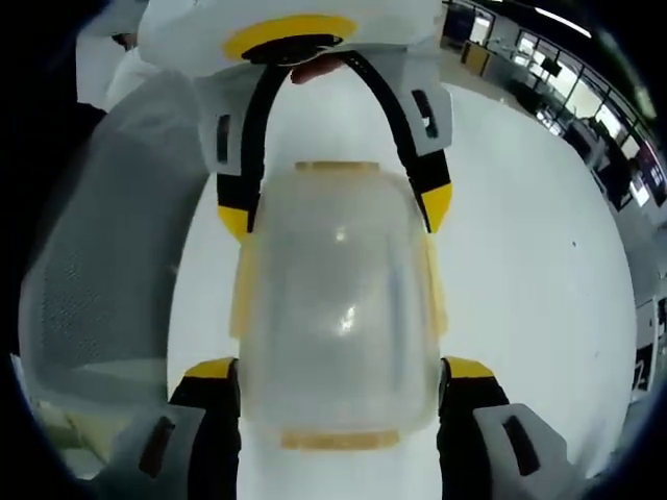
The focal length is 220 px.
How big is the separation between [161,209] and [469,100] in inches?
26.07

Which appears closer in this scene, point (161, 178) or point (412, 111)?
point (412, 111)

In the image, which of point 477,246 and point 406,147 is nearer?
point 406,147

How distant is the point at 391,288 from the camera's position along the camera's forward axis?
154 millimetres

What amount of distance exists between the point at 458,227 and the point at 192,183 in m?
0.34

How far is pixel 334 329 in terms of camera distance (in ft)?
0.46

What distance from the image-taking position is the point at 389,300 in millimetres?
150

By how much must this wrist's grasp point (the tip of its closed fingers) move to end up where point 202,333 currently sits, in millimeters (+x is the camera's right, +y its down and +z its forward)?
(-138, 17, 43)

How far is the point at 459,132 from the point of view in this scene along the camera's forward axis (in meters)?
0.30

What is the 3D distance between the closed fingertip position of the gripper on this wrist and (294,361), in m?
0.04

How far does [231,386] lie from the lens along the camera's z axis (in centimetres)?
7.3

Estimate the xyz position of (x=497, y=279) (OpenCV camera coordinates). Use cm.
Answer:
(17.6, 2.5, 19.5)

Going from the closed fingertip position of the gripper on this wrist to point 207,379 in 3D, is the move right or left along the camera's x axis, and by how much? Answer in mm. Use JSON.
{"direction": "left", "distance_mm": 67}

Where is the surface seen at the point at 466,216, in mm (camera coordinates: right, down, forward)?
(152, -48, 225)

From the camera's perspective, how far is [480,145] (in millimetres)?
289

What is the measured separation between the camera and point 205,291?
18.6cm

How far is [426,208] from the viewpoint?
11.6cm

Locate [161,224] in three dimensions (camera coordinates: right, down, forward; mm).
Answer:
(-207, -38, 196)

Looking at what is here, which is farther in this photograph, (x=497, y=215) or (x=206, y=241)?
(x=497, y=215)

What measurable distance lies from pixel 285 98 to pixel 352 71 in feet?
0.70

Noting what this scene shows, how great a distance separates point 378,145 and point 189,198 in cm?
26.2

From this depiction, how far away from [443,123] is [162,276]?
286 millimetres

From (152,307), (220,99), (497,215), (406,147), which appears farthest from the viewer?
(497,215)

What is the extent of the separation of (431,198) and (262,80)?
104mm

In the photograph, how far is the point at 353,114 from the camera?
29.7cm

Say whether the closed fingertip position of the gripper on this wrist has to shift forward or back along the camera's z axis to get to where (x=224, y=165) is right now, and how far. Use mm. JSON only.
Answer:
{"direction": "back", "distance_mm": 30}

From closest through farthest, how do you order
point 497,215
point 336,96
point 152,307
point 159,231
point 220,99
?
1. point 220,99
2. point 152,307
3. point 159,231
4. point 497,215
5. point 336,96
